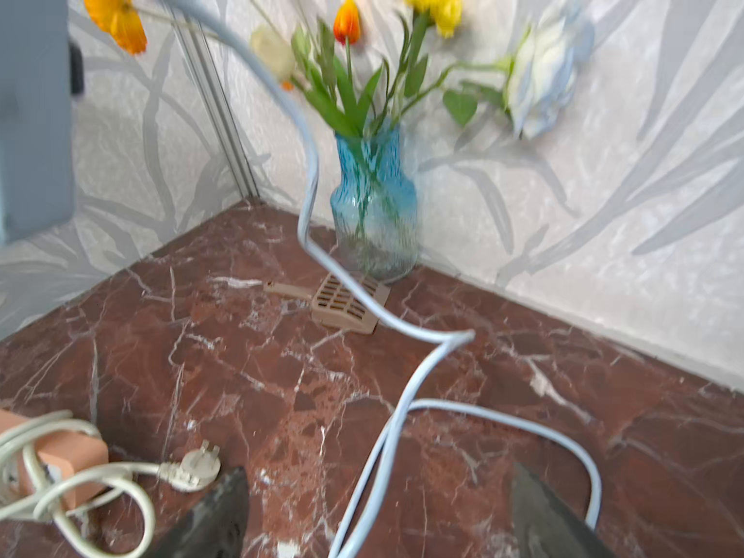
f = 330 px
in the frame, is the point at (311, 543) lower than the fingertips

yes

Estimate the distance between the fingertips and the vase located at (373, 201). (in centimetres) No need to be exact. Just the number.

38

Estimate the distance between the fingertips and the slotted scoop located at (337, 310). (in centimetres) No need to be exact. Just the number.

35

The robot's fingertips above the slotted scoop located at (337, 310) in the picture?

no

